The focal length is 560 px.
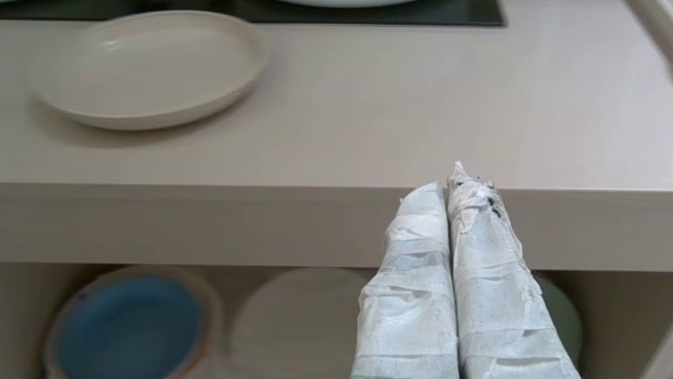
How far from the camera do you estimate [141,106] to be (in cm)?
50.2

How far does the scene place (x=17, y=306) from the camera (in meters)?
0.78

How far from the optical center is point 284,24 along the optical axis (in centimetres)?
61.1

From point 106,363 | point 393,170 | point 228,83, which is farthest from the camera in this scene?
point 106,363

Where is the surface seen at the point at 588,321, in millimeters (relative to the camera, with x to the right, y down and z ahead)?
(350, 183, 723)

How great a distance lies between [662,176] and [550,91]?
0.14 m

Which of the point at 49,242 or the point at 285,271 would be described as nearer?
the point at 49,242

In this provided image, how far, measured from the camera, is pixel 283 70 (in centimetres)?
54.0

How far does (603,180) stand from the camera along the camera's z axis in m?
0.40

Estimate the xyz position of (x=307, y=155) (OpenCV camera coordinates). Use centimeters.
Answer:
(-2.1, -2.5, 43.8)

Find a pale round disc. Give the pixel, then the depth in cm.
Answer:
(300,337), 80.8 cm

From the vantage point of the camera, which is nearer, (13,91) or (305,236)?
(305,236)

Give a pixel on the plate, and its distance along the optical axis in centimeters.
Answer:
[151,68], 55.2 centimeters

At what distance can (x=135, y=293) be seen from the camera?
865 mm

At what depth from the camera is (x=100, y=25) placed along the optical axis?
1.896 feet

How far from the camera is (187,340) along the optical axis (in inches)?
31.67

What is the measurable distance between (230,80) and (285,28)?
0.11m

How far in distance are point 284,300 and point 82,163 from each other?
1.520 feet

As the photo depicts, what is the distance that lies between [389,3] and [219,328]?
1.685 feet
